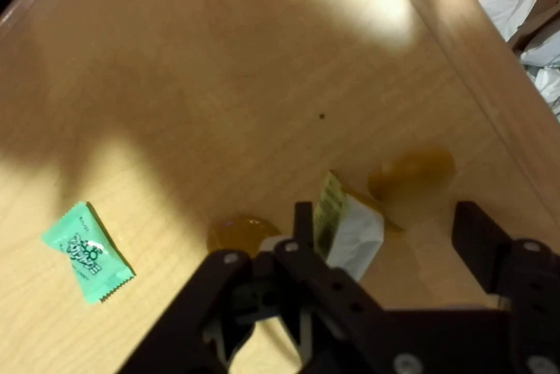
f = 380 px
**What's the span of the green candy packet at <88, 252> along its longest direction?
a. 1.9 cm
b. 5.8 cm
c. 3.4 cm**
b

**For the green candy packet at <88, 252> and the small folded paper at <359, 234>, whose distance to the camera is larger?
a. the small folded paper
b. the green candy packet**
b

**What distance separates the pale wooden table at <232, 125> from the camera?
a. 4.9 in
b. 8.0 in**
b

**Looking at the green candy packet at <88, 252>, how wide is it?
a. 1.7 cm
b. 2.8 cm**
b

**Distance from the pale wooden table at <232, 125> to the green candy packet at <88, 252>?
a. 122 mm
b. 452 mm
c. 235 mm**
a

